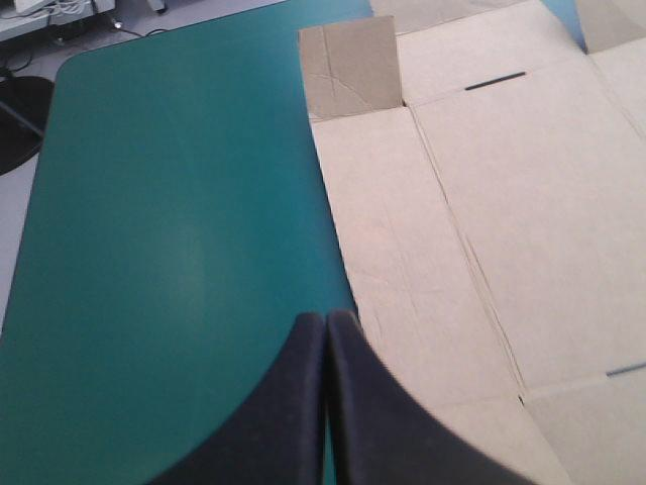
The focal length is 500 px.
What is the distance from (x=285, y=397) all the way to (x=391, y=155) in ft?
1.389

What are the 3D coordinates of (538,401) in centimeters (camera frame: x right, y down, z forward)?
(15.3, 12.9, 35.2)

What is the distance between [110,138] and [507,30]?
458mm

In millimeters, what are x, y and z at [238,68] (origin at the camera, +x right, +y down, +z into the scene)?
(-97, -180, 602)

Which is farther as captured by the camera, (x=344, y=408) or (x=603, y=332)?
(x=603, y=332)

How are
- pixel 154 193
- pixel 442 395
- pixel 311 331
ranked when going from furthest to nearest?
pixel 154 193, pixel 442 395, pixel 311 331

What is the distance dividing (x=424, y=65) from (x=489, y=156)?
0.140m

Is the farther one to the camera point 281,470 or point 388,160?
point 388,160

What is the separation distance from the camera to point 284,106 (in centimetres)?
55.2

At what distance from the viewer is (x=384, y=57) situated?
1.636ft

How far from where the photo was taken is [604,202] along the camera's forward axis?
420mm

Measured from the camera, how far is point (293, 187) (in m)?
0.490

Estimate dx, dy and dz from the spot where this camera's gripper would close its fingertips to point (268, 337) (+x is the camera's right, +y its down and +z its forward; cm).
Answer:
(-4.3, 6.8, 29.4)

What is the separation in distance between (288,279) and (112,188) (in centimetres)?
23.0

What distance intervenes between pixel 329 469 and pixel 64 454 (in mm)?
212

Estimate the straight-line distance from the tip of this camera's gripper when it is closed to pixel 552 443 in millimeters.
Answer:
293

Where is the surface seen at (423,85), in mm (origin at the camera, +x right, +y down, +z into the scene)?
(110, -139, 528)

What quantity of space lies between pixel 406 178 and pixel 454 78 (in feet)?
0.450

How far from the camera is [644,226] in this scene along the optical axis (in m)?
0.403

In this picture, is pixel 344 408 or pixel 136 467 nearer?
pixel 344 408

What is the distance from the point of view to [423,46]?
56.0cm

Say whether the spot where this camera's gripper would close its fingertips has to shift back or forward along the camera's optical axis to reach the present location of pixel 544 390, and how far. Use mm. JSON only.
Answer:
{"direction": "forward", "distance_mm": 235}

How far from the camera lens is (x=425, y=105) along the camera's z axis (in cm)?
51.2

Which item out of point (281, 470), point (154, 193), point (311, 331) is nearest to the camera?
point (281, 470)

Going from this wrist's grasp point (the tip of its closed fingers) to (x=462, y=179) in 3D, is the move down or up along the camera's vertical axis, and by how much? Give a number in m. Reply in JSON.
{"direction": "up", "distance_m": 0.066}

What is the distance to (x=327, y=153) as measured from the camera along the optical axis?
50.2 cm

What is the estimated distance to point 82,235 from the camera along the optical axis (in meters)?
0.506
